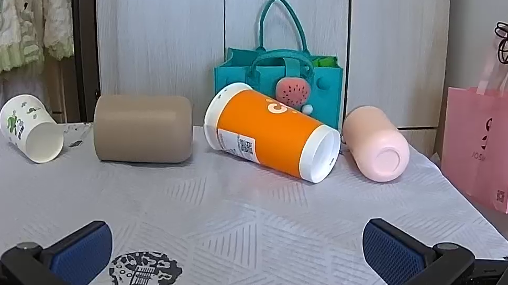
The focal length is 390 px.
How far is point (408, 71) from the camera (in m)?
1.121
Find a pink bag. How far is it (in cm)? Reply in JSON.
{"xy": [487, 148], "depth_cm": 80.7}
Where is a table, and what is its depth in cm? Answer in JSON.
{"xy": [231, 220], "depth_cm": 32.6}
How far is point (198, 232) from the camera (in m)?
0.304
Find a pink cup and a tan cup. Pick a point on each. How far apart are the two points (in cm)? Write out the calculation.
Pink cup: at (376, 142), depth ≈ 38.8 cm
Tan cup: at (143, 128), depth ≈ 40.4 cm
Offset in the image plane ≈ 24.5 cm
Depth offset = 40.4 - 38.8 = 1.6 cm
Distance = √(offset in the image plane² + depth offset²) = √(24.5² + 1.6²) = 24.6 cm
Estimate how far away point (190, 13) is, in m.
1.018
